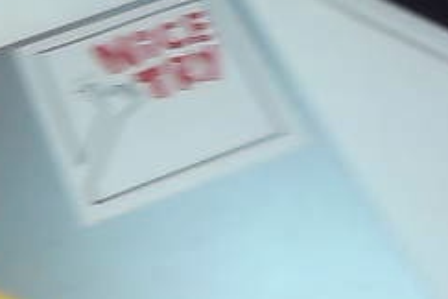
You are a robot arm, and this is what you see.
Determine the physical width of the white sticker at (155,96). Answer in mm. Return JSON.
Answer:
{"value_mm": 90}
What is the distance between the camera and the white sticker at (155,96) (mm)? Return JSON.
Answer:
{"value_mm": 328}
